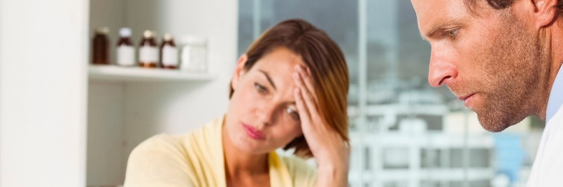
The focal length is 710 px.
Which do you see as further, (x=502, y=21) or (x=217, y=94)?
(x=217, y=94)

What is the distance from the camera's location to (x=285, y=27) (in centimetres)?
160

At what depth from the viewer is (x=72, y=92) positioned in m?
1.81

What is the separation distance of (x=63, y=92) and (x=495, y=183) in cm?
244

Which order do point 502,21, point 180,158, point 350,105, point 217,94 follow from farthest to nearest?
point 350,105, point 217,94, point 180,158, point 502,21

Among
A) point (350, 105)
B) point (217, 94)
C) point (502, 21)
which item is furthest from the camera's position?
point (350, 105)

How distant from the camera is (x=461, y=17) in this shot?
89cm

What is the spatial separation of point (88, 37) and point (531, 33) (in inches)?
47.9

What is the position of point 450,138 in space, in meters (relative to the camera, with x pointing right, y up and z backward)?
(0.83, -0.22, -3.46)

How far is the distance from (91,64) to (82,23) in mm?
217

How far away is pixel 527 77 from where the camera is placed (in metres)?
0.88

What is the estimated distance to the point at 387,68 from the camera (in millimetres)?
3468

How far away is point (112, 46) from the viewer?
2.28 metres

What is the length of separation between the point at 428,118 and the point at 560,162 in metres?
2.93

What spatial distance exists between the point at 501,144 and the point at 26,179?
2.37 m

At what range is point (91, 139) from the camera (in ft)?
7.31

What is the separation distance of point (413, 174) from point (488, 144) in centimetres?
43

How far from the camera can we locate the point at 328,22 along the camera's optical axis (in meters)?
3.28

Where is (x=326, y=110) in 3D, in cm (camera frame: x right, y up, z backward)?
(10, -4, -160)

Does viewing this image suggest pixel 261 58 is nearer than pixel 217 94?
Yes

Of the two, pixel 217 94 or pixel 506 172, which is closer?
pixel 217 94

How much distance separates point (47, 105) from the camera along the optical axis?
6.23 feet

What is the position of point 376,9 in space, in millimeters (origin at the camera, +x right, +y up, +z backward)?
(443, 392, -3296)
